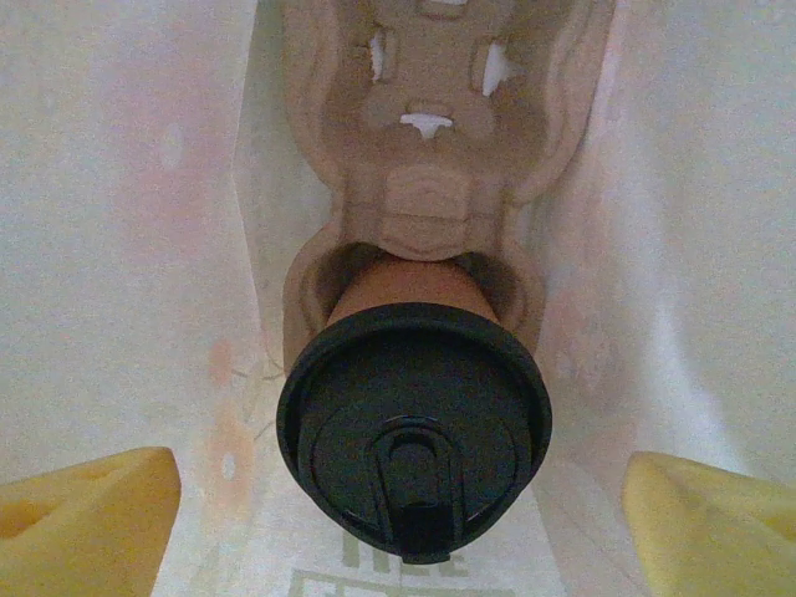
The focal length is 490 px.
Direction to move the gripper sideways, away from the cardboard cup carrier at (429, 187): left.
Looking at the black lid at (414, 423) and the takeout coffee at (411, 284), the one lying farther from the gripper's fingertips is the takeout coffee.
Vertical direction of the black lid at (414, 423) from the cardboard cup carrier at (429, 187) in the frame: down
